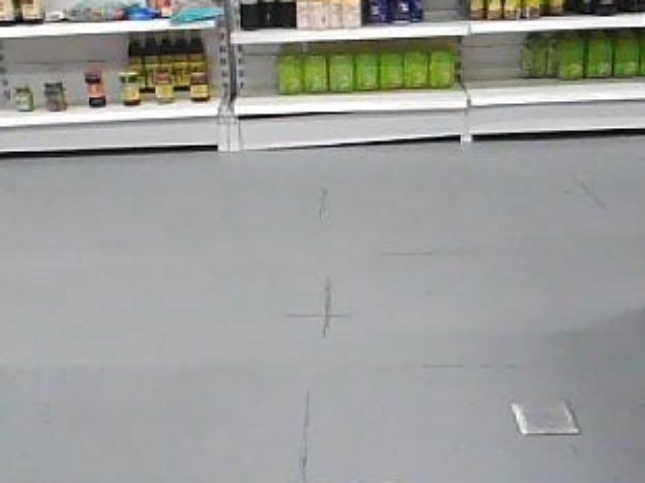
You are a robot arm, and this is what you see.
The point at (583,457) or the point at (283,127): which one is nearer the camera?

the point at (583,457)

Please verify whether the lens is less than 10 feet from the point at (407,303).

yes

Could you estimate how far the point at (449,73) is from the camera?

13.5 feet

depth of the point at (546,305)

8.3 feet

